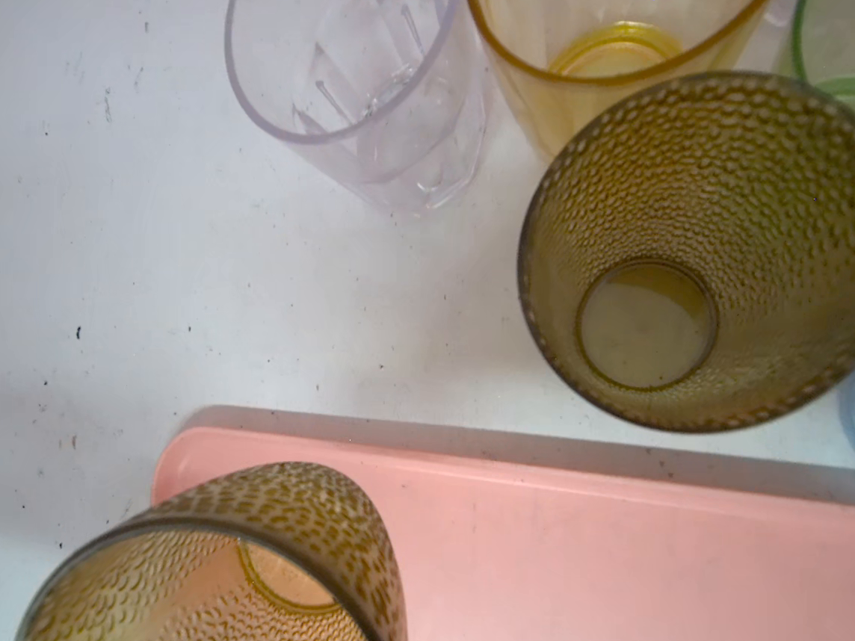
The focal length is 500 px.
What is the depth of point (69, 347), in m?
0.324
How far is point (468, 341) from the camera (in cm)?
23.2
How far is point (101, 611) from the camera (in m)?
0.114
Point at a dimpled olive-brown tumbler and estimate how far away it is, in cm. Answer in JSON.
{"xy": [676, 337], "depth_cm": 19.8}
